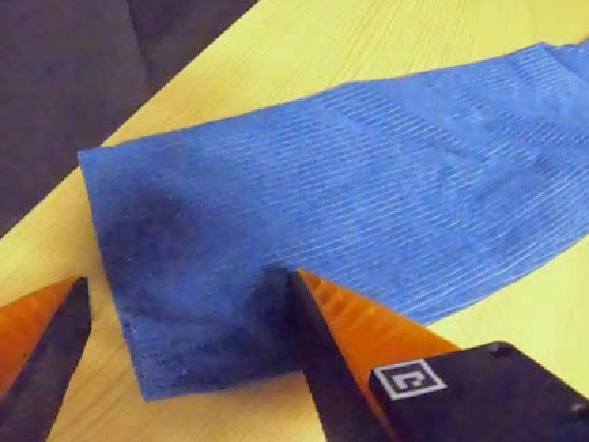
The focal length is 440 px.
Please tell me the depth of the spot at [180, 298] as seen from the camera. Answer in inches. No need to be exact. 6 in
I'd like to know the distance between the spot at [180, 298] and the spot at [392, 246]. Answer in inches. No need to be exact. 3 in
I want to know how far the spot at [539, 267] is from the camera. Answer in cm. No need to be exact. 18 cm
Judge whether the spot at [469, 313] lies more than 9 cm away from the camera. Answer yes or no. yes
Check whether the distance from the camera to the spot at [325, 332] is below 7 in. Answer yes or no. yes
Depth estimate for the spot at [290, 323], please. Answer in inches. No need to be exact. 6 in
